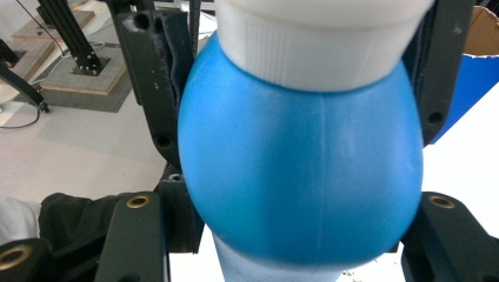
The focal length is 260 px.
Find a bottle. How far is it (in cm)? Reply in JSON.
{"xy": [300, 143], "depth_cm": 5.1}
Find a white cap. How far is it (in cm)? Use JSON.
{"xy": [315, 45], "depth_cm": 4.2}
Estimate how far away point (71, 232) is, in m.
0.393
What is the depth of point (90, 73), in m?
1.483
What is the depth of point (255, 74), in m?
0.049
